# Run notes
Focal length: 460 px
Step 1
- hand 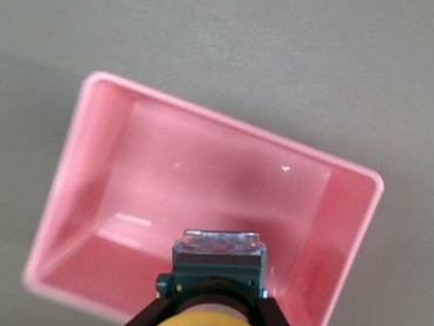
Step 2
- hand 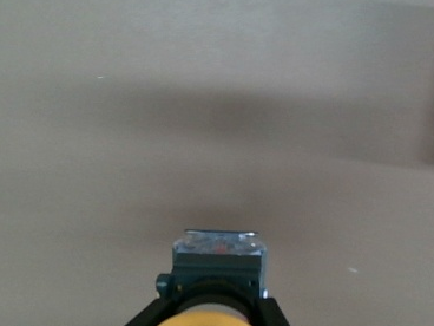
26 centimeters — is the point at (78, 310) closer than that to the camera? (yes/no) No
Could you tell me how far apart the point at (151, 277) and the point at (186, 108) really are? 13.3 centimeters
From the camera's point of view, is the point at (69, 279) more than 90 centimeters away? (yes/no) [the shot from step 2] No
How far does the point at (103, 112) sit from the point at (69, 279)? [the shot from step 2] 13.4 centimeters
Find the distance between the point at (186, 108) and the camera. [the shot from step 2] 32.6 centimeters
